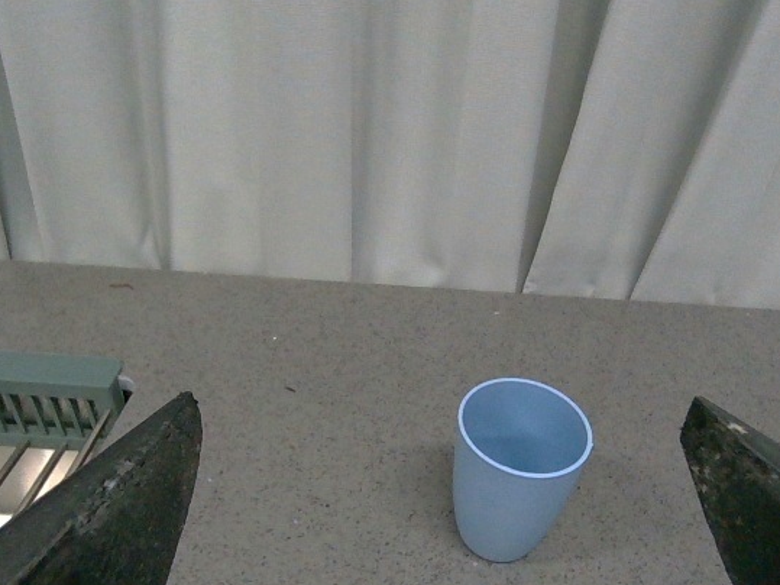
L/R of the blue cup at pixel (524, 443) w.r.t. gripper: right
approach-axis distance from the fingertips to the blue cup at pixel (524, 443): 21 centimetres
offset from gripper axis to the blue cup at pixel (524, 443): 9 centimetres right; 21 centimetres down
